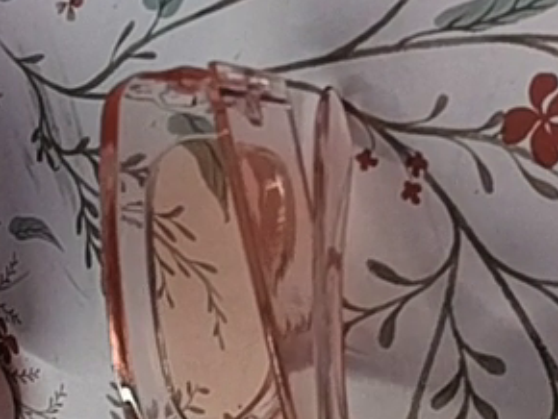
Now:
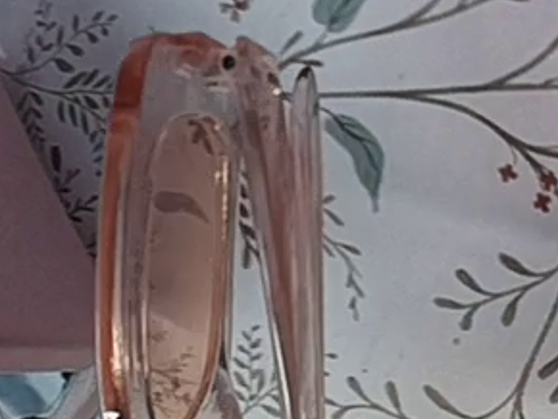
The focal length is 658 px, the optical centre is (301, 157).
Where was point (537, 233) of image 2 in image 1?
[410, 231]
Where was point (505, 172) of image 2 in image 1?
[363, 159]
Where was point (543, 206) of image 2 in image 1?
[413, 197]
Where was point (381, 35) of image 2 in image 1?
[213, 13]
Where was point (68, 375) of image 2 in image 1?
out of view
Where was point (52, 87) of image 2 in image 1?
out of view
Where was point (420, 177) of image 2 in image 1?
hidden
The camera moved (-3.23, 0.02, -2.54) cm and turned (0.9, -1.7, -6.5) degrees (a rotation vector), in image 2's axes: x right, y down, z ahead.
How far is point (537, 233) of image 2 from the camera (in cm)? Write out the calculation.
In image 1: (410, 231)
Lens distortion: too large to triangulate
Estimated depth ≈ 14.2 cm
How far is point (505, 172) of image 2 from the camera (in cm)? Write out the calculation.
In image 1: (363, 159)
Lens distortion: too large to triangulate
Estimated depth ≈ 14.7 cm
